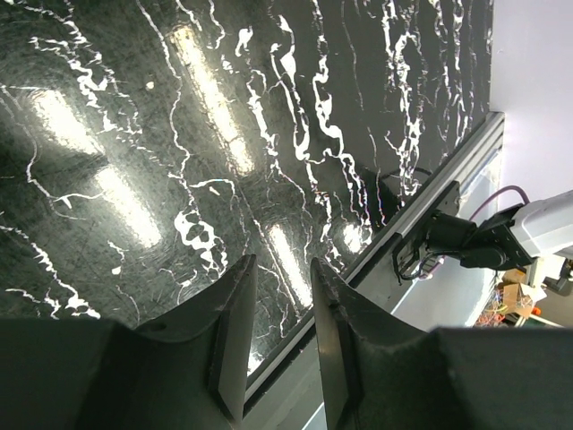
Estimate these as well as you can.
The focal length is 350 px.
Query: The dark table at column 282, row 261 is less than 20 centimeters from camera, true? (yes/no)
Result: No
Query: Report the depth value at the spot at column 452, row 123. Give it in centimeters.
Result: Approximately 53.2 centimeters
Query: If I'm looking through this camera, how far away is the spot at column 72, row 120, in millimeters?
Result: Approximately 198 millimeters
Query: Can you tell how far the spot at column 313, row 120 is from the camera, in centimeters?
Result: Approximately 32.9 centimeters
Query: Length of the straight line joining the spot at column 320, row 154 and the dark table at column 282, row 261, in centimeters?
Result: Approximately 11.4 centimeters
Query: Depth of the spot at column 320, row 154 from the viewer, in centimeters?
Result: Approximately 34.9 centimeters
